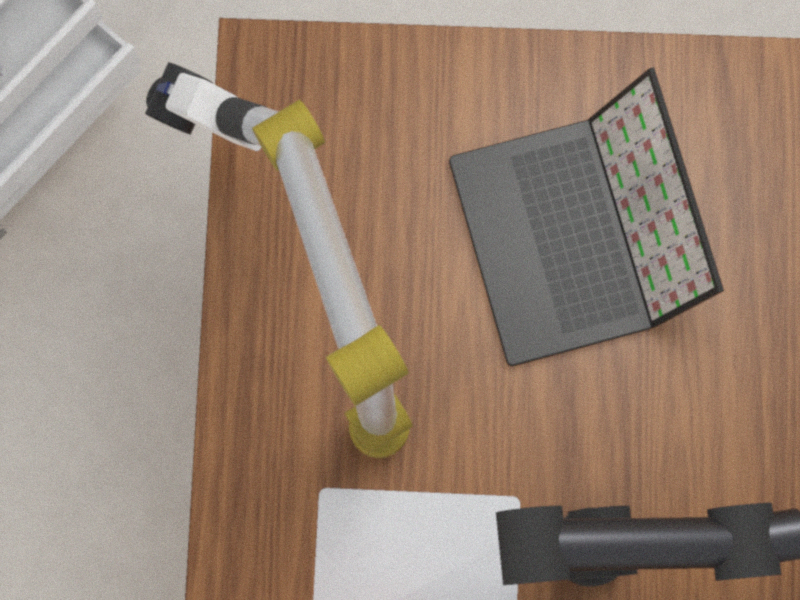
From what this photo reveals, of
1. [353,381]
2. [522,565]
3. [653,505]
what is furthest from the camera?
[653,505]

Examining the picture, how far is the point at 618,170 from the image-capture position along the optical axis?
2366 mm

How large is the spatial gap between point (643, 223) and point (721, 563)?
0.51 meters

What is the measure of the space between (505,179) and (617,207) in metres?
0.16

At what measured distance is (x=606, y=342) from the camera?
2372 mm

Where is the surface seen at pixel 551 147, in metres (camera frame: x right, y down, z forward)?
(0.214, -0.216, 2.410)

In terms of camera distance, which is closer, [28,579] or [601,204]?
[601,204]

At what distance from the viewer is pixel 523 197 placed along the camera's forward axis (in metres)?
2.40

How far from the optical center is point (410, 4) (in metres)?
3.24

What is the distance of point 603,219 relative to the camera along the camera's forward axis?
239.1 cm

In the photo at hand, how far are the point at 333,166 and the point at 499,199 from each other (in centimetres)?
24.0

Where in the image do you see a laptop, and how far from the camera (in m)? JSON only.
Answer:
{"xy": [587, 228], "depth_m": 2.389}

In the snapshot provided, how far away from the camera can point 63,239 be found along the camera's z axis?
3.15 meters

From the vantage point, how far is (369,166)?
2.42 metres

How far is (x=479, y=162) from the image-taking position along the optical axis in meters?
2.41

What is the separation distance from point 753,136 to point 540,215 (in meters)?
0.33

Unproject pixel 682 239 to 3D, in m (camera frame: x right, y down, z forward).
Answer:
(0.373, -0.080, 2.247)

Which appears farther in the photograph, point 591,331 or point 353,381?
point 591,331
